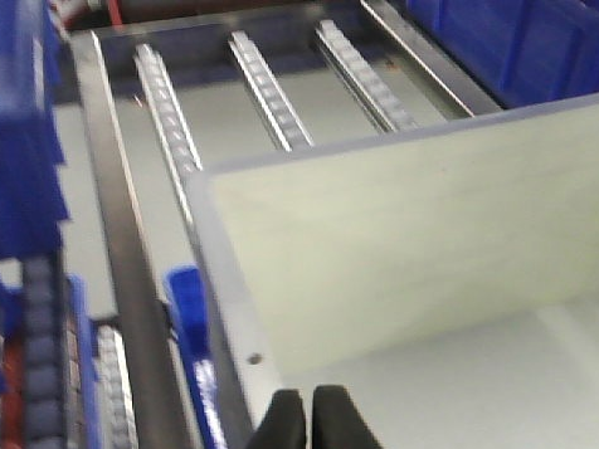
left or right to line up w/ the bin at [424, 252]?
Right, no doubt.
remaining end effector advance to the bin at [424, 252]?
About 33.5 centimetres, forward only.
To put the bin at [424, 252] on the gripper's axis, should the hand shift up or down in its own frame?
It's down in the gripper's frame.
